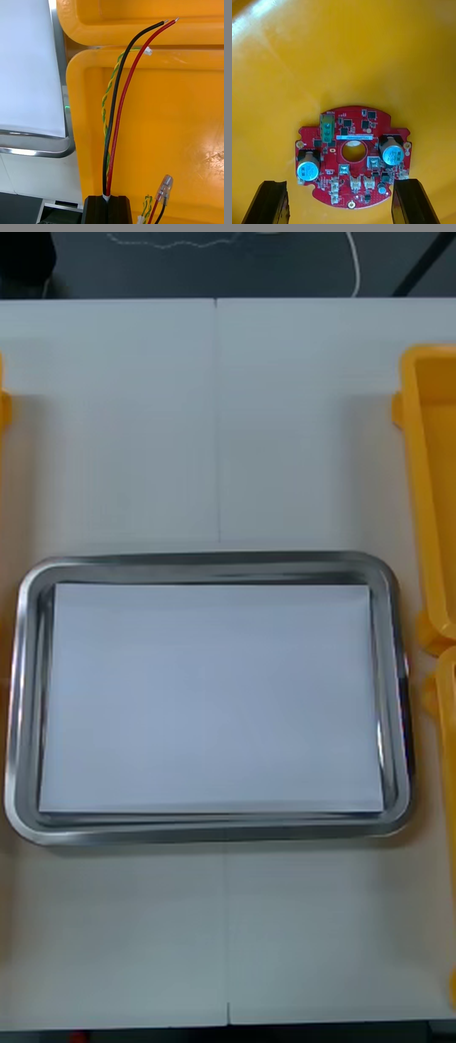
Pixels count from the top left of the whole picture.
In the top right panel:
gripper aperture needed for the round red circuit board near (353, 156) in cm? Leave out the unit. 9.1
